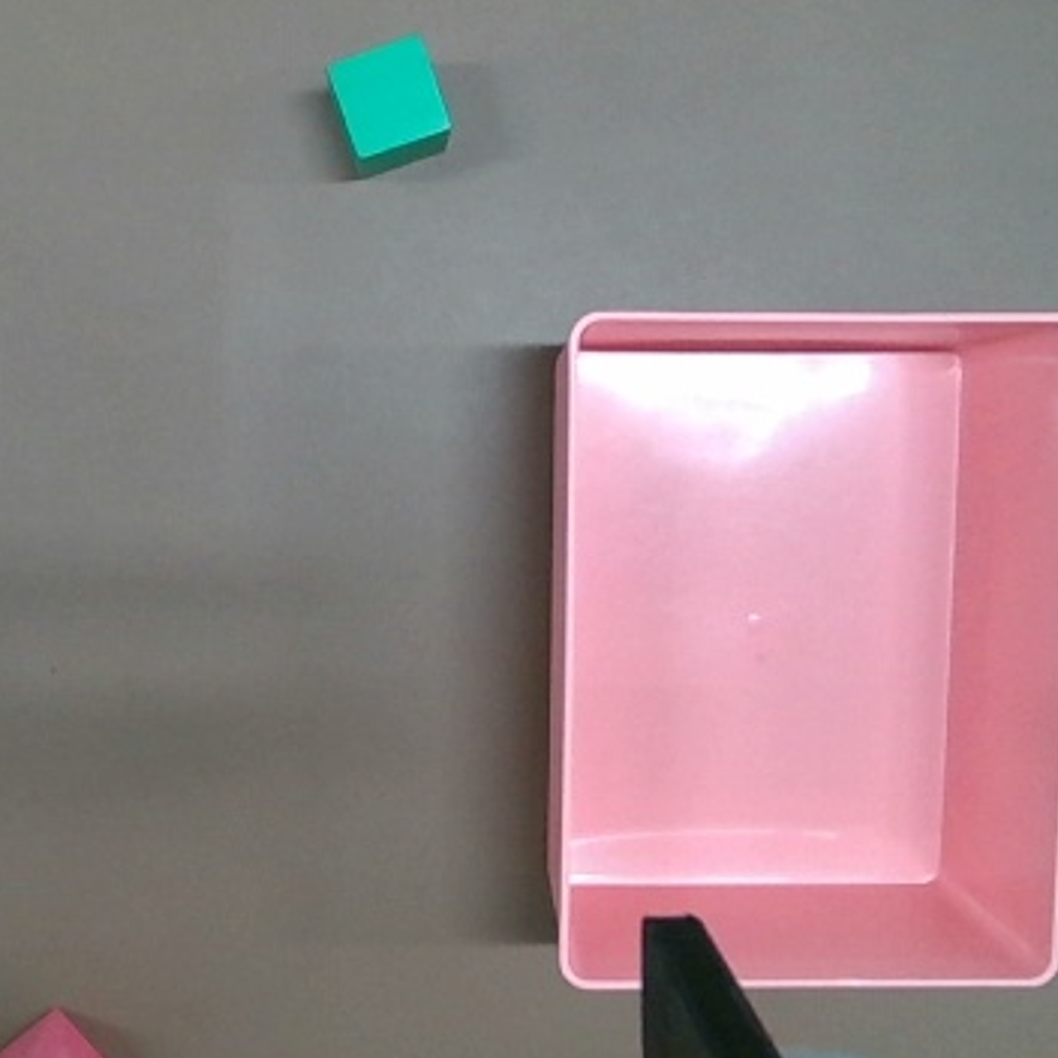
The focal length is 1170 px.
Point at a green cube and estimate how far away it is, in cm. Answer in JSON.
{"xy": [386, 88], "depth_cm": 56.7}
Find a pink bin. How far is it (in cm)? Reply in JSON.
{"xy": [822, 515], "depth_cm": 63.0}
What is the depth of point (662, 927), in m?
0.139
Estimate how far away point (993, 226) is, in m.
0.618
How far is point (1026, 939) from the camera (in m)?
0.560
